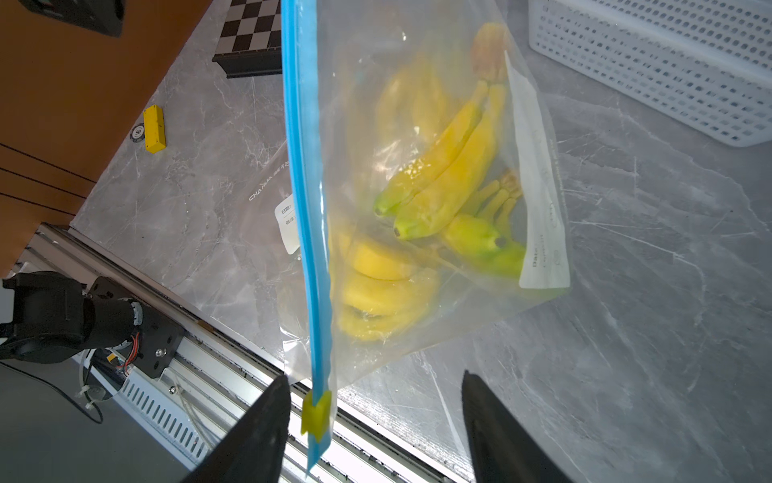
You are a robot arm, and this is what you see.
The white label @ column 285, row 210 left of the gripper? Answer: yes
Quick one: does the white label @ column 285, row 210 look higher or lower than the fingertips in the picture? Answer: higher
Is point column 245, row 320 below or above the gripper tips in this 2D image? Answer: above
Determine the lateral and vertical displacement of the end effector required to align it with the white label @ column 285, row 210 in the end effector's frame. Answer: left: 11.2cm, down: 3.0cm
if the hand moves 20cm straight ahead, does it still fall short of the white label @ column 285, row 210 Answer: yes
